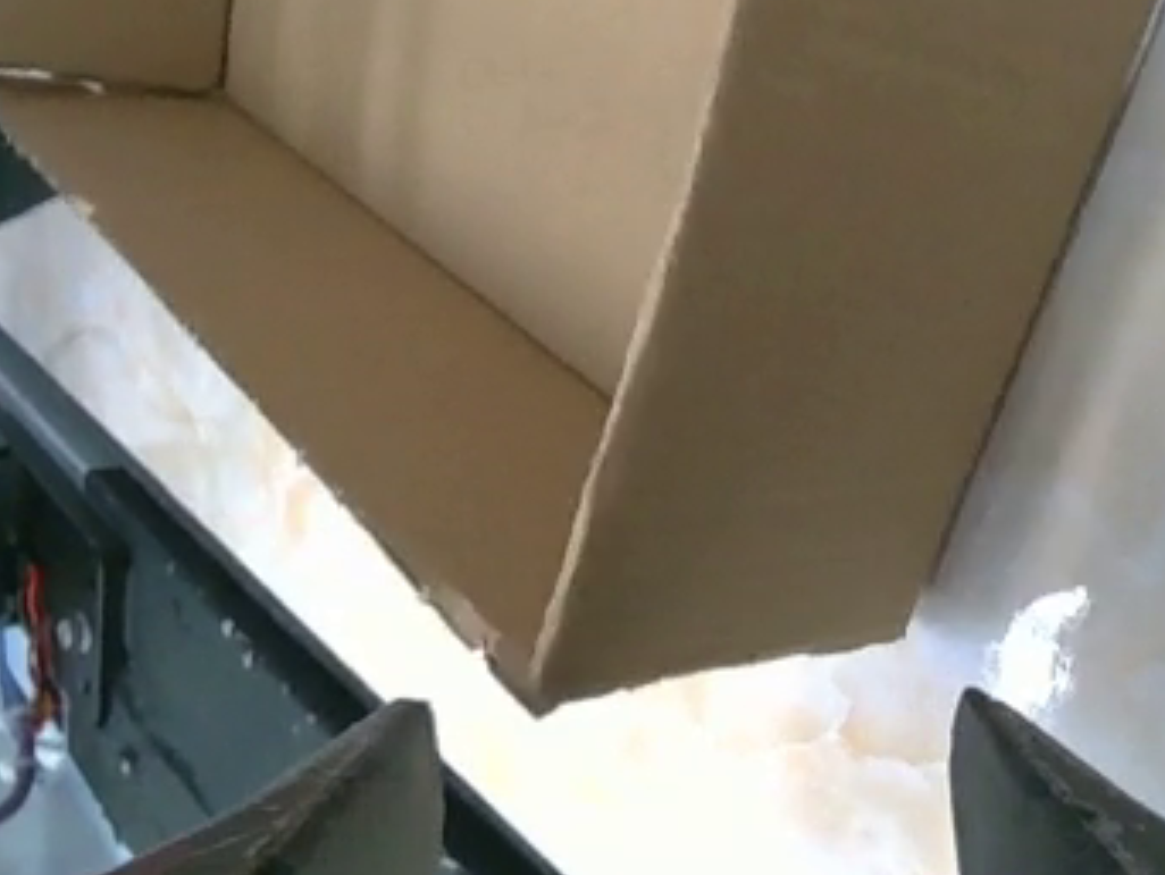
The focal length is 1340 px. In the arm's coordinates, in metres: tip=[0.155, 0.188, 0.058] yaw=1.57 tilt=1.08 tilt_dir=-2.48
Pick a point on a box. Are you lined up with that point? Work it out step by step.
Box: pixel (601, 103)
Spot straight below the gripper: (981, 667)
Error right in the picture ≈ -0.081 m
Error up in the picture ≈ 0.087 m
Picture right, in the arm's axes = (cos(yaw), sin(yaw)) = (cos(1.57), sin(1.57)) = (0.001, 1.000)
Picture up, in the arm's axes = (-sin(yaw), cos(yaw)) = (-1.000, 0.001)
Move = error right × picture right + error up × picture up = -0.081 × (0.001, 1.000) + 0.087 × (-1.000, 0.001) = (-0.087, -0.081) m
Target = tip + move = (0.155, 0.188) + (-0.087, -0.081) = (0.068, 0.107) m
Length of the move = √((-0.087)² + (-0.081)²) = 0.119 m
Lined up (within 0.02 m)? 0.119 ≥ 0.02, so no
